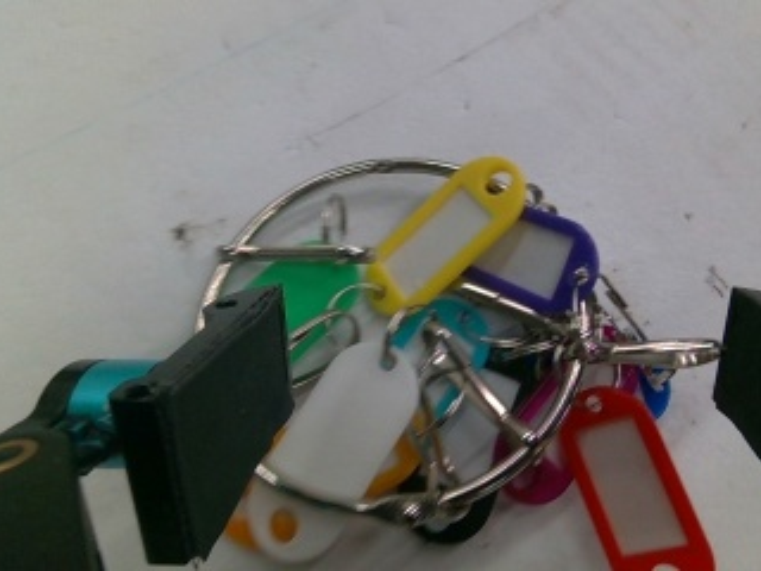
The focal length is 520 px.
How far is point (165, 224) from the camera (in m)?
0.127
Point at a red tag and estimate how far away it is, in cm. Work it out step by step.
Position in the image: (631, 484)
Edge pixels: (586, 508), (675, 468)
Span in the image = √((675 − 586)² + (508 − 468)²) = 98 px
Physical span ≈ 2.1 cm
Distance = focal length × physical span ÷ span in the image = 520 × 2.1 ÷ 98 = 11.1 cm
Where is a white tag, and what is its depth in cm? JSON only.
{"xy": [357, 429], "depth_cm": 10.6}
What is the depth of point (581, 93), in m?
0.161
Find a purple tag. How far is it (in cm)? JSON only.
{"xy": [543, 255], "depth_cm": 11.7}
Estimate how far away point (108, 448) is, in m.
0.067
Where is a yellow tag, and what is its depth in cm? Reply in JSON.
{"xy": [448, 234], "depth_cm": 12.3}
